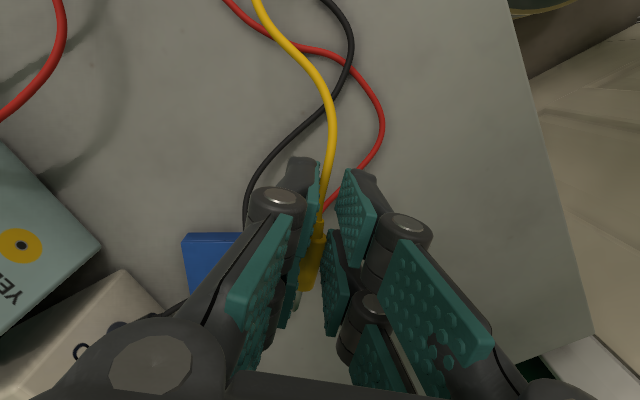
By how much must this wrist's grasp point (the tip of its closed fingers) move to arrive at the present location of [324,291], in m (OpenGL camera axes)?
(0.002, -0.023, 0.000)

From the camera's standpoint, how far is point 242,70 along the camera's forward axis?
0.191 metres

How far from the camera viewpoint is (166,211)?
225 mm

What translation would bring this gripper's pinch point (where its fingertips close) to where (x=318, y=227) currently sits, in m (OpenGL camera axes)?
(-0.001, 0.001, -0.013)

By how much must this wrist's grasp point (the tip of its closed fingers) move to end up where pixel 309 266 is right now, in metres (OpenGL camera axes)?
(-0.005, -0.017, -0.017)

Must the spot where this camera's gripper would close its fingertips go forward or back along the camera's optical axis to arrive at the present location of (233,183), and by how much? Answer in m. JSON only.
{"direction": "forward", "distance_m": 0.090}

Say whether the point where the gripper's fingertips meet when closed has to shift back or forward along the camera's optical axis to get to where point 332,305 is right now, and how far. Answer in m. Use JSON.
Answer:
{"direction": "back", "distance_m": 0.019}

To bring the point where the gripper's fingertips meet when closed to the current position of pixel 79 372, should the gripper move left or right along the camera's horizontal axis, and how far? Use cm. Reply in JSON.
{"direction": "left", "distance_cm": 2.5}

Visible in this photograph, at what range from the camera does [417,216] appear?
233 mm

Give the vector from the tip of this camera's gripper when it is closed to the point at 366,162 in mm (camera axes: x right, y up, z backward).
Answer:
(31, 38, -80)

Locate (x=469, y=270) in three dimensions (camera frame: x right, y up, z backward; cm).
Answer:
(12.0, -5.6, -25.3)

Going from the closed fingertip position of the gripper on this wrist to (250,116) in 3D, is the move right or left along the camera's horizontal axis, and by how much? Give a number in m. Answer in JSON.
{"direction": "left", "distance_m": 0.044}

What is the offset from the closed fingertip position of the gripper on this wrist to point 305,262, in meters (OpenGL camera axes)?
(-0.007, -0.015, -0.017)

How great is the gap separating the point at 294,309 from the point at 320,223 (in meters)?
0.051

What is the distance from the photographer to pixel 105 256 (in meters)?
0.238

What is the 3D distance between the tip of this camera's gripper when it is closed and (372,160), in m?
0.103

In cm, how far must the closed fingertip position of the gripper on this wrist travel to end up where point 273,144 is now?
10.0

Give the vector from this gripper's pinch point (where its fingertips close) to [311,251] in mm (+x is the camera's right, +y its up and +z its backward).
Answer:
(-4, -9, -14)
